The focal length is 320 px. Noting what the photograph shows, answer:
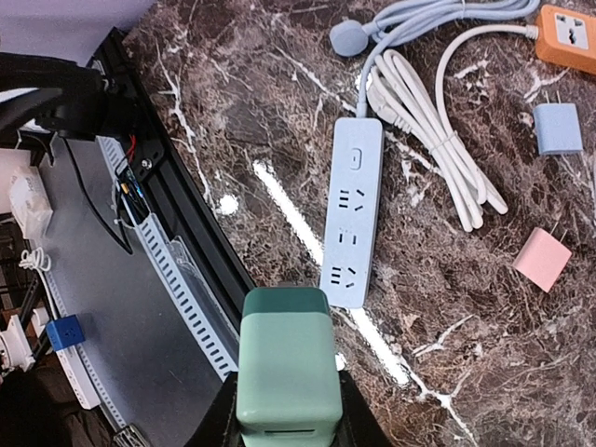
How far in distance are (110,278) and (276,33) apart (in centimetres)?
43.9

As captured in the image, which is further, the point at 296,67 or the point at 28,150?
the point at 28,150

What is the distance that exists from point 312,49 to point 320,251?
0.709 feet

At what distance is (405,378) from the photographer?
11.47 inches

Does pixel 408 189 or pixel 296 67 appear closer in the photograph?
pixel 408 189

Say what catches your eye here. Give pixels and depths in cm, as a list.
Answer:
- mint-green plug [284,363]: 7.4 cm

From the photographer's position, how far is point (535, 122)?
0.22m

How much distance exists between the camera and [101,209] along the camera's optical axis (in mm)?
462

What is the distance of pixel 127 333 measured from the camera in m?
0.46

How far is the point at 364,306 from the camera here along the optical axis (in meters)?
0.31

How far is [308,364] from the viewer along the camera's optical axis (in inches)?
2.92

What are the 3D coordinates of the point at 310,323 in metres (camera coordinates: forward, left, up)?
(0.085, -0.006, -0.027)

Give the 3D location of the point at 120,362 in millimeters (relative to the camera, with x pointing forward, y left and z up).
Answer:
(476, 299, -245)

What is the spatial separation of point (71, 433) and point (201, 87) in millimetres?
985

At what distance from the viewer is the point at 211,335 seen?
0.38m

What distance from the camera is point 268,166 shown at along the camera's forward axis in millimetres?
339

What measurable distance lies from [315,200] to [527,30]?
281mm

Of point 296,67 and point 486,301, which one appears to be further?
point 296,67
